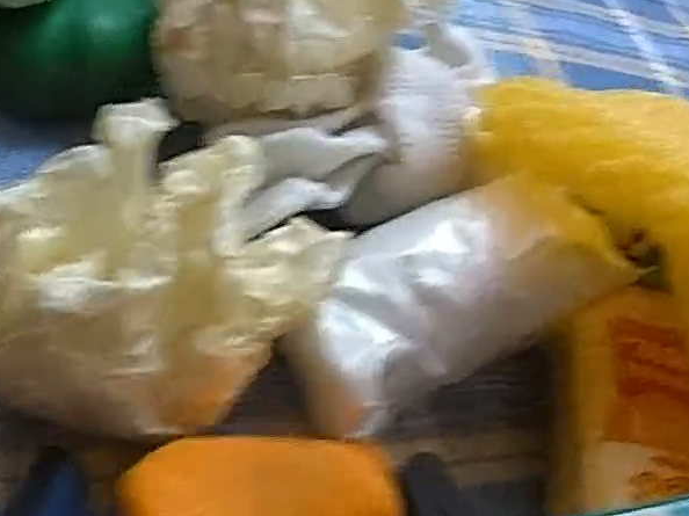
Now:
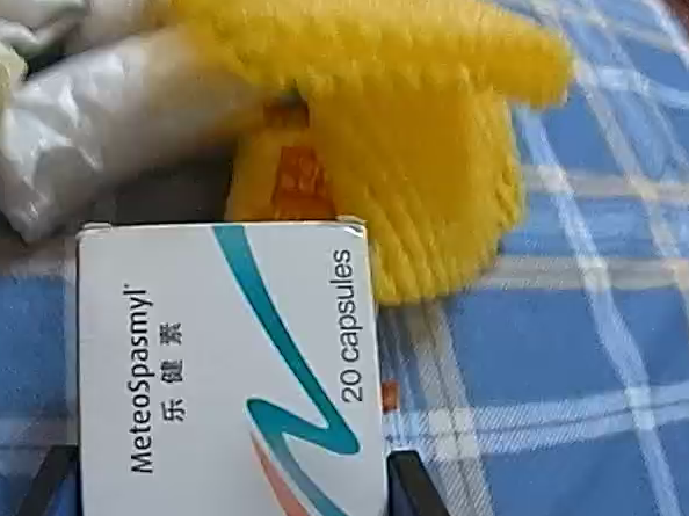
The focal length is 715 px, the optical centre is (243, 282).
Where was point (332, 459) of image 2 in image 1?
out of view
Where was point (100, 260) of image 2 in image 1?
out of view
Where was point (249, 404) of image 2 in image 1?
out of view
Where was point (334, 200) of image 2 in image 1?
out of view
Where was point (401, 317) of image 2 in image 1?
out of view
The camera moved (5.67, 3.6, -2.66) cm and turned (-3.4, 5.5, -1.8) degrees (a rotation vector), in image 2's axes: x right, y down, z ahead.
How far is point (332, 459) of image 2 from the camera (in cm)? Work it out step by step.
Same point in image 1: out of view, so can't triangulate
Depth ≈ 10.9 cm
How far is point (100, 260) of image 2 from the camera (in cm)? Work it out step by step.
Same point in image 1: out of view, so can't triangulate
Depth ≈ 11.4 cm
